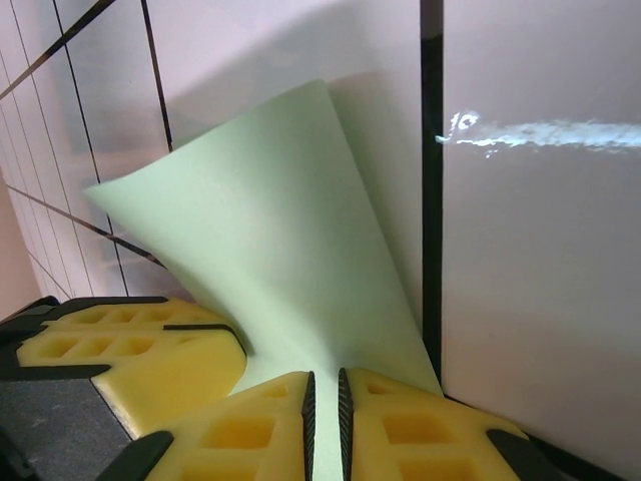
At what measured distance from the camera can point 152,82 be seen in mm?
130

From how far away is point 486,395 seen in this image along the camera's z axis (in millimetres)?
68

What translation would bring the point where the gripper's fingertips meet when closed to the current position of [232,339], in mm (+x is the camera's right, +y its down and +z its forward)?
(-30, -5, 31)

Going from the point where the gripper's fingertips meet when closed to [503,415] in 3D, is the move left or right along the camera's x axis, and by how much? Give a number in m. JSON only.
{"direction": "right", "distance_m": 0.029}

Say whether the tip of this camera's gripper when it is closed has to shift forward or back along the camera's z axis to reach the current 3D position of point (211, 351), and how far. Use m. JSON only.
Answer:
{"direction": "forward", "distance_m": 0.026}

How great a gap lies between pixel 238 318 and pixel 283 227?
0.046m

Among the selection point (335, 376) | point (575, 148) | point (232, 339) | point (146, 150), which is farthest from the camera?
point (146, 150)

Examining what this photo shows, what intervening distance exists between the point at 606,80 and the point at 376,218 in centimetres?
4.0

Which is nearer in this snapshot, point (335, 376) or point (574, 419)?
point (574, 419)

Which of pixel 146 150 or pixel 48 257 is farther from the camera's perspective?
pixel 48 257

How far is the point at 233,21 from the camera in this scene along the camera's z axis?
9.1 centimetres

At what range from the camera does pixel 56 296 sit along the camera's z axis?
49.2cm

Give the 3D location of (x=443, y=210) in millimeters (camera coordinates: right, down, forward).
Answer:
(20, -6, 64)

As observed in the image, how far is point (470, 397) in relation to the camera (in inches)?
2.77

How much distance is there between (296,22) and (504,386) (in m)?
0.076

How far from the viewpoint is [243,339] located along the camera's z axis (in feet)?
0.415

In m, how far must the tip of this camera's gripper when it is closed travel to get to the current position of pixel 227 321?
0.049

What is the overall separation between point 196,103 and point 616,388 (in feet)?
0.372

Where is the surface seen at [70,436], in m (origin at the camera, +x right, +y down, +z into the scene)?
(-0.067, 0.051, 0.105)

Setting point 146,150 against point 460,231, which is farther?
point 146,150

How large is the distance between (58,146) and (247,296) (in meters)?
0.229

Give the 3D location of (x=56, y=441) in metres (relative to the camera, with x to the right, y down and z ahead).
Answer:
(-0.071, 0.053, 0.106)

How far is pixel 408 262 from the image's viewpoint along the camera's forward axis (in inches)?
2.85

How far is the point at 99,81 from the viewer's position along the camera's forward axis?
16.7 cm

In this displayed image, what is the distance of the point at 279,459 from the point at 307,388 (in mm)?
26

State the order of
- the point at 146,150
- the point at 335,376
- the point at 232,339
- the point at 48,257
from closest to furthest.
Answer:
the point at 335,376
the point at 232,339
the point at 146,150
the point at 48,257

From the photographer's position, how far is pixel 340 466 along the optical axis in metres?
0.107
